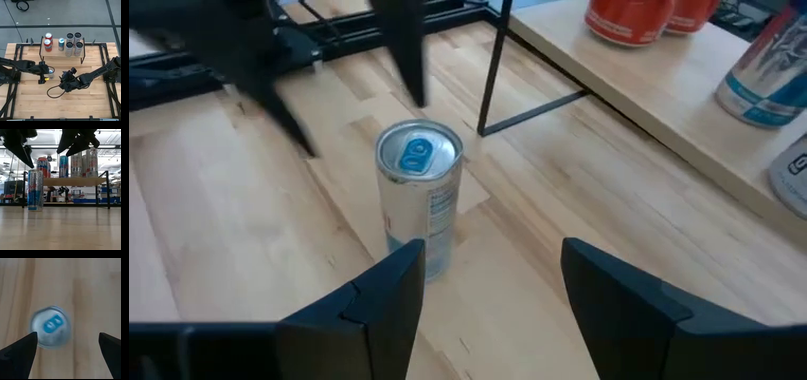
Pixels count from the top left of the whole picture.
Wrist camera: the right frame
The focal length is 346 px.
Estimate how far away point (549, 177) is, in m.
0.389
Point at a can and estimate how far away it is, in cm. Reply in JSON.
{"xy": [419, 195], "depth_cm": 19.6}
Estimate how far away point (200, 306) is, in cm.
25.9
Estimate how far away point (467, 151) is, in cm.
39.8
